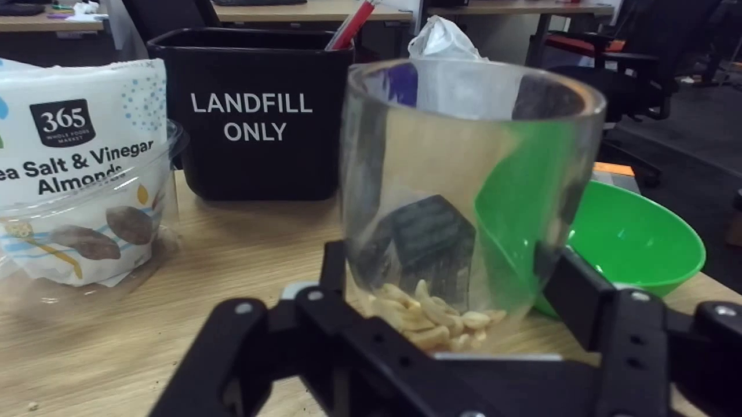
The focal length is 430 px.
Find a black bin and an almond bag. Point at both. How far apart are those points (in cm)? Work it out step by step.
Black bin: pixel (255, 162), depth ≈ 43.4 cm
Almond bag: pixel (81, 145), depth ≈ 29.7 cm
Offset in the image plane ≈ 8.4 cm
Depth offset = 43.4 − 29.7 = 13.7 cm
Straight-line distance = √(offset in the image plane² + depth offset²) = √(8.4² + 13.7²) = 16.1 cm
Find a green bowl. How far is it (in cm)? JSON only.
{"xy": [643, 237], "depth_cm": 34.5}
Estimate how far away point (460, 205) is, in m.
0.113
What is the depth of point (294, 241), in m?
0.415
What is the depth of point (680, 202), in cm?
223.8
